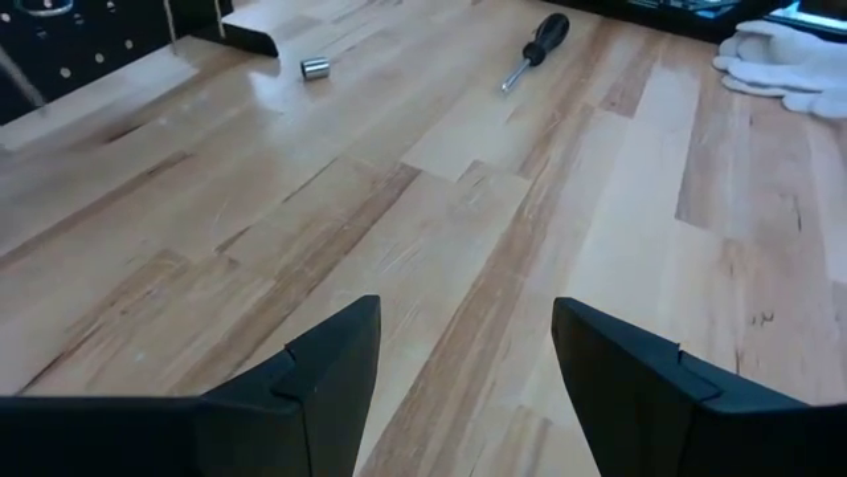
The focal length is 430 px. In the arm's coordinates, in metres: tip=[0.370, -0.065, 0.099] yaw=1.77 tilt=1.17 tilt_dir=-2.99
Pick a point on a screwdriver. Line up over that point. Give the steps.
Screwdriver: pixel (551, 32)
Spot straight below the gripper: (427, 455)
Error right in the picture ~ 0.115 m
Error up in the picture ~ 0.378 m
Picture right, in the arm's axes = (cos(yaw), sin(yaw)) = (cos(1.77), sin(1.77)) = (-0.198, 0.980)
Picture up, in the arm's axes = (-sin(yaw), cos(yaw)) = (-0.980, -0.198)
Move = error right * picture right + error up * picture up = 0.115 * (-0.198, 0.980) + 0.378 * (-0.980, -0.198) = (-0.393, 0.038) m
Target = tip + move = (0.370, -0.065) + (-0.393, 0.038) = (-0.023, -0.027) m
Distance to move = sqrt((-0.393)**2 + 0.038**2) = 0.395 m
Lined up to begin with (within 0.02 m)? 0.395 >= 0.02, so no
